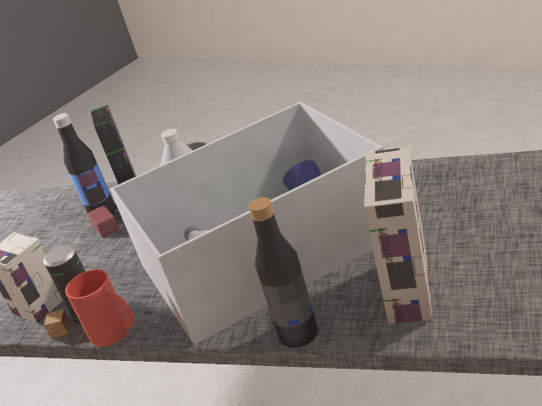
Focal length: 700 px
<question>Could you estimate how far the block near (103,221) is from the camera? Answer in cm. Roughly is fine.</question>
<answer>137</answer>
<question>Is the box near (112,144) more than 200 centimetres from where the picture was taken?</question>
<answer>no</answer>
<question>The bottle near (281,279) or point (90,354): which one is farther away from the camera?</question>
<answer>point (90,354)</answer>
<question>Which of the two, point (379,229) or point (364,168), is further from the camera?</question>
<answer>point (364,168)</answer>
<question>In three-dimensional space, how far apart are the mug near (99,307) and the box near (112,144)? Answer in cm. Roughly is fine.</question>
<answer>43</answer>
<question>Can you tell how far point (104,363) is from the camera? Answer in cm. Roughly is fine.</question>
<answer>231</answer>
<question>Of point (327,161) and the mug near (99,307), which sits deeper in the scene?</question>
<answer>point (327,161)</answer>
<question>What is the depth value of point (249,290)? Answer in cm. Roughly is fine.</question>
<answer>107</answer>
